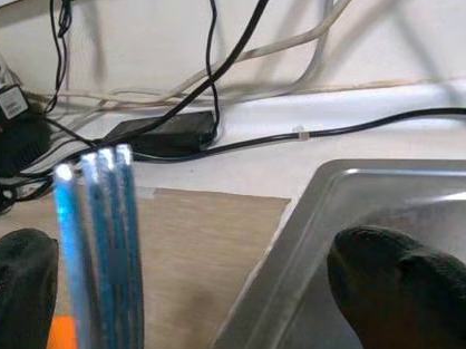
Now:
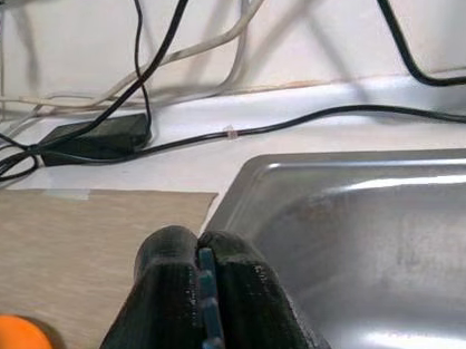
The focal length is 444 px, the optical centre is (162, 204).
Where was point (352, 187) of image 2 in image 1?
[441, 199]
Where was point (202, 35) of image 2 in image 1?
[278, 32]
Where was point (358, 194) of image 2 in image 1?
[447, 206]
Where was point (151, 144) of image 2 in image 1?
[216, 143]
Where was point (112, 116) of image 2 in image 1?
[178, 113]
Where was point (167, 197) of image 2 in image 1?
[237, 201]
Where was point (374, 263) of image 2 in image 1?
hidden
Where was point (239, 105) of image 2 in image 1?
[312, 105]
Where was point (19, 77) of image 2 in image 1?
[85, 72]
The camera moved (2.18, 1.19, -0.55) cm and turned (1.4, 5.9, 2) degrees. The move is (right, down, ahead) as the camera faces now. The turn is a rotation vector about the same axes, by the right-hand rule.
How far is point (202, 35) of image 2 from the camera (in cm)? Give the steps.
Same point in image 1: (278, 32)
Lens distortion: small
Corrected for the turn = (278, 32) rotated by (-1.4, -5.9, -2) degrees = (224, 45)
Shift in x = 224 - 202 = 22 px
Pixels from centre = 224 - 162 = 62 px
Depth = (focal length · move right - pixels from centre · move ahead) / shift = (444 · 2.18 - 62 · (-0.55)) / 22 = (967.92 - (-34.1)) / 22 = 1002.02 / 22 = 45.5 cm
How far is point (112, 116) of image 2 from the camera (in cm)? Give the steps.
Same point in image 1: (178, 113)
Lens distortion: small
Corrected for the turn = (178, 113) rotated by (-1.4, -5.9, -2) degrees = (129, 124)
Shift in x = 129 - 112 = 17 px
Pixels from centre = 129 - 162 = -33 px
Depth = (focal length · move right - pixels from centre · move ahead) / shift = (444 · 2.18 - (-33) · (-0.55)) / 17 = (967.92 - 18.15) / 17 = 949.77 / 17 = 55.9 cm
